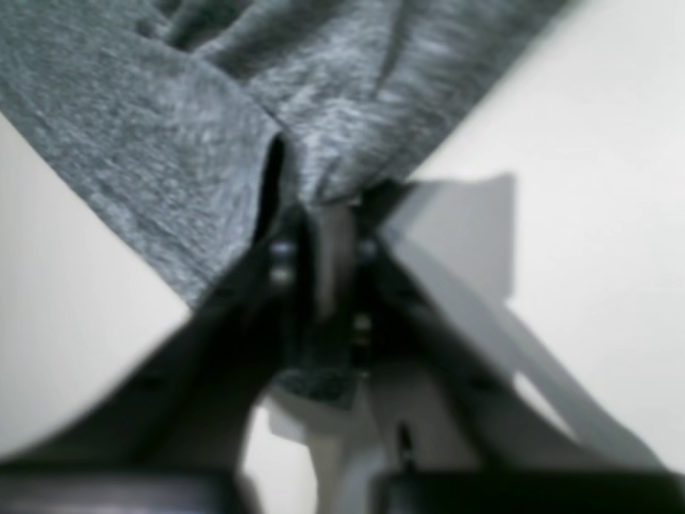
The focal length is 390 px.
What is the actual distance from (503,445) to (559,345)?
5.5cm

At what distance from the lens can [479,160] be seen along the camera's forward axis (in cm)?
10.2

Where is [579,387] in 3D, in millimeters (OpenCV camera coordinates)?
(58, 32, 97)

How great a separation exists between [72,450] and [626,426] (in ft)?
0.371

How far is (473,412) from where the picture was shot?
0.059 metres

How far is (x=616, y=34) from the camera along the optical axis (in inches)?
3.42

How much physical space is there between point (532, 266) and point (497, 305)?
13 mm

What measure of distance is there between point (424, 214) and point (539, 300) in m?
0.036

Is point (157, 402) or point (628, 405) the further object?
point (628, 405)

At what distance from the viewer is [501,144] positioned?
9.9cm

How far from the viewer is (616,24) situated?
0.087 m

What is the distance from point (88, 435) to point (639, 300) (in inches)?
4.32

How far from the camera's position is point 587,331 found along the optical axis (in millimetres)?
95

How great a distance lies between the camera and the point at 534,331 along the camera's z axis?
10.0cm

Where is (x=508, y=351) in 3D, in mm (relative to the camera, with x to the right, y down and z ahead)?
(43, 25, 103)

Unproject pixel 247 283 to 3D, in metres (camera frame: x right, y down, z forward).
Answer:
(-0.021, 0.006, 0.085)

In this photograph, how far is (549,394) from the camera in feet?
0.329

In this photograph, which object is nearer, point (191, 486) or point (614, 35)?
point (191, 486)

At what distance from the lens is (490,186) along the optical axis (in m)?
0.102
